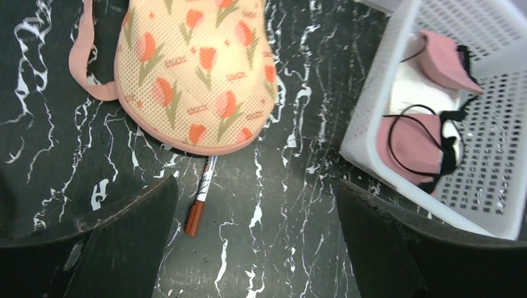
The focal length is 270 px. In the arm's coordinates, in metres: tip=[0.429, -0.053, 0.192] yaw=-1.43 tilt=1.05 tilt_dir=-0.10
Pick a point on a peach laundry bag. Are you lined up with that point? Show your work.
Peach laundry bag: pixel (194, 88)
Going straight down, the gripper lands at: (202, 185)
Gap right in the picture ≈ -0.017 m
Gap up in the picture ≈ 0.101 m
Picture right, in the arm's axes = (cos(yaw), sin(yaw)) = (cos(-1.43), sin(-1.43)) = (0.140, -0.990)
Picture up, in the arm's axes = (-sin(yaw), cos(yaw)) = (0.990, 0.140)
Move = gap right × picture right + gap up × picture up = -0.017 × (0.140, -0.990) + 0.101 × (0.990, 0.140) = (0.098, 0.031) m
Target = tip + move = (0.429, -0.053) + (0.098, 0.031) = (0.527, -0.022) m
Distance to move = √(0.098² + 0.031²) = 0.103 m
Lined up (within 0.02 m)? 0.103 ≥ 0.02, so no
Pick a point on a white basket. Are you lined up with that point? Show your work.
White basket: pixel (478, 203)
Going straight down, the gripper lands at: (202, 185)
Gap right in the picture ≈ 0.382 m
Gap up in the picture ≈ -0.026 m
Picture right, in the arm's axes = (cos(yaw), sin(yaw)) = (cos(-1.43), sin(-1.43)) = (0.140, -0.990)
Picture up, in the arm's axes = (-sin(yaw), cos(yaw)) = (0.990, 0.140)
Move = gap right × picture right + gap up × picture up = 0.382 × (0.140, -0.990) + (-0.026) × (0.990, 0.140) = (0.028, -0.382) m
Target = tip + move = (0.429, -0.053) + (0.028, -0.382) = (0.457, -0.435) m
Distance to move = √(0.028² + (-0.382)²) = 0.383 m
Lined up (within 0.02 m)? 0.383 ≥ 0.02, so no
